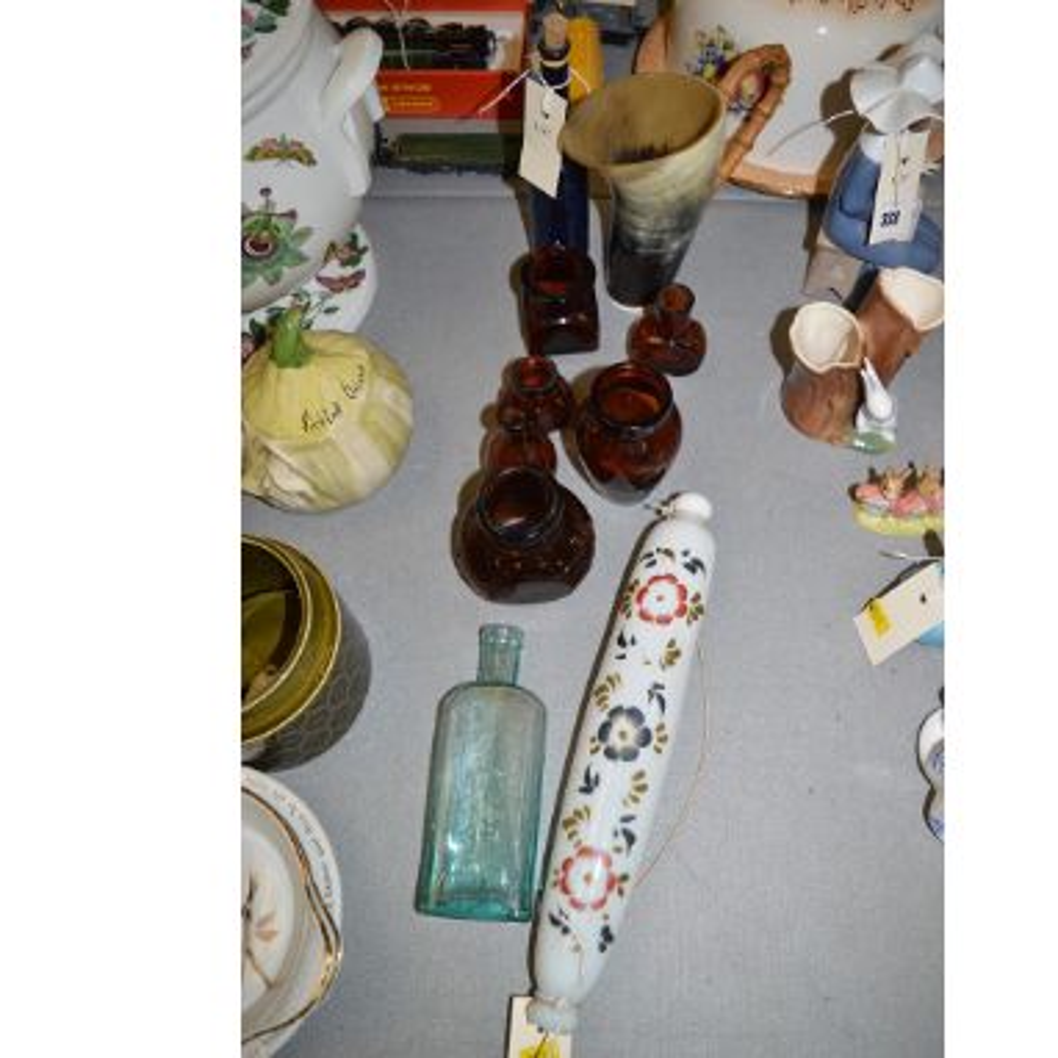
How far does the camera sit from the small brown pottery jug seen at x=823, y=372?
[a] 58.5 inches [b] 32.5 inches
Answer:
[b]
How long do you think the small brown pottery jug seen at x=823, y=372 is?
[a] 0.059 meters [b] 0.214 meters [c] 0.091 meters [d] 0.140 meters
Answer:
[c]
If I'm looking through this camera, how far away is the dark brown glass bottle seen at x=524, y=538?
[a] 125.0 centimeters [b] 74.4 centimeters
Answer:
[b]
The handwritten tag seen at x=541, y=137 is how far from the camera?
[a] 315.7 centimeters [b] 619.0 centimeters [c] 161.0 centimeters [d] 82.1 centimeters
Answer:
[d]
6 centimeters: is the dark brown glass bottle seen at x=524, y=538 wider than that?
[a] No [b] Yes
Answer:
[b]
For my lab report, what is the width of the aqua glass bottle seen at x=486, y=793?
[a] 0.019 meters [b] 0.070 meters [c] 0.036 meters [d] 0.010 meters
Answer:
[b]
